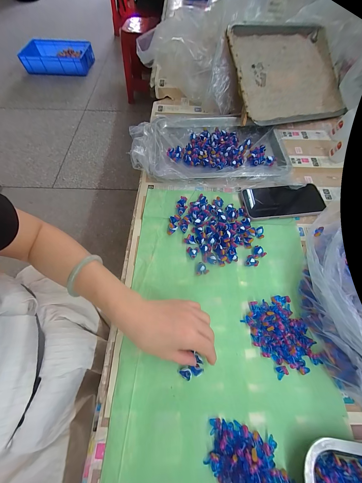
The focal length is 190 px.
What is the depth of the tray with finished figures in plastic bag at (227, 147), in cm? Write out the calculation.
Opposite edges: (129, 151), (286, 151)
True size ≈ 35.9 cm
Apparent size = 286 − 129 = 157 px
Distance from the camera = focal length × true size / apparent size = 190 × 35.9 / 157 = 43.4 cm
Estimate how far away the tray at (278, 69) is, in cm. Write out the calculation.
Opposite edges: (227, 28), (343, 113)
True size ≈ 36.9 cm
Apparent size = √((343 − 227)² + (113 − 28)²) = 144 px
Distance from the camera = focal length × true size / apparent size = 190 × 36.9 / 144 = 48.7 cm
